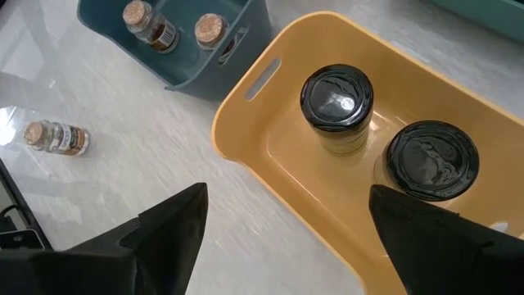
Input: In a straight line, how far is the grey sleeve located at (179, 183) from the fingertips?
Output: I can't tell, because I don't see any grey sleeve.
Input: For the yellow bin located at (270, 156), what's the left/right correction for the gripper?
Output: left: 0.4 centimeters
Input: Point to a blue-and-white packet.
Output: I can't see the blue-and-white packet here.
